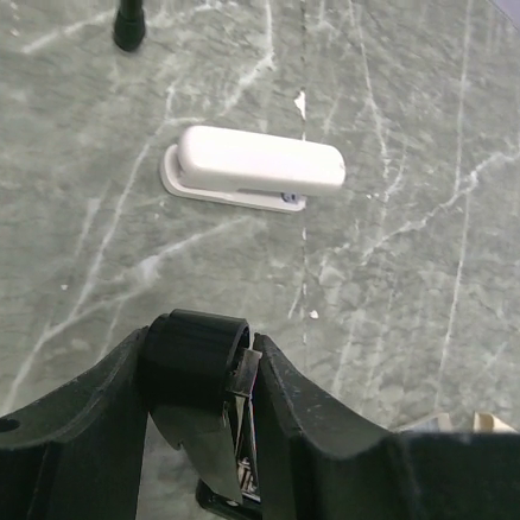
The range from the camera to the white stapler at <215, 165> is 247 millimeters.
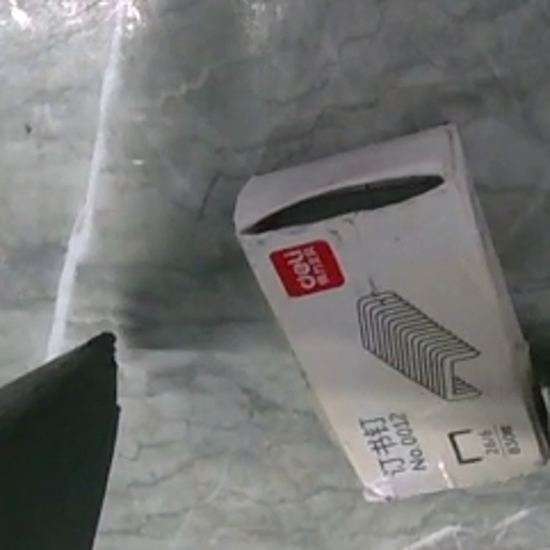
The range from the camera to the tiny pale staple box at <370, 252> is 120 millimeters.
